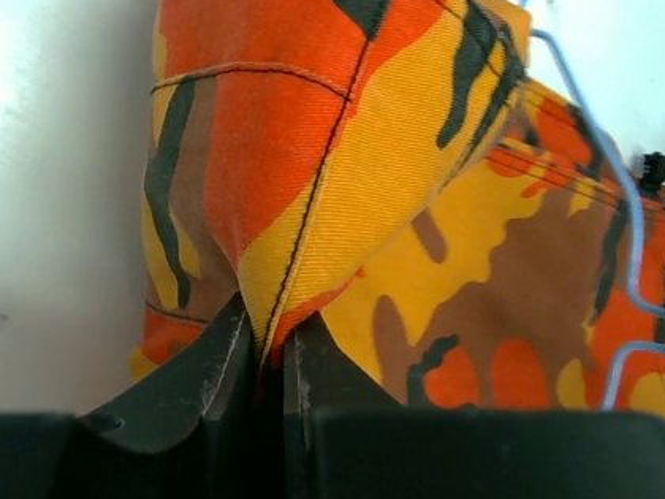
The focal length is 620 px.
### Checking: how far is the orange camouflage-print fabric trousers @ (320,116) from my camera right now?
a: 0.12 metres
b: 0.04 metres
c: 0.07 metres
a

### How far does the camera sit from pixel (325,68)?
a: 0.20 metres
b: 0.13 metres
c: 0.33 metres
b

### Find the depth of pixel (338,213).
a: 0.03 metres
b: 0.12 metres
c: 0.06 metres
b

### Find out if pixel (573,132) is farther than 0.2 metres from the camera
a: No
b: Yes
b

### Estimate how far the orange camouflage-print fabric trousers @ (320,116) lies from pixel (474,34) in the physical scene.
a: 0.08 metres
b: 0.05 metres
b

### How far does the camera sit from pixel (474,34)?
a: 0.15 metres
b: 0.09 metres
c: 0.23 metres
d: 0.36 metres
a

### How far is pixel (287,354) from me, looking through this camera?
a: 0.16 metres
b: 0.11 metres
b

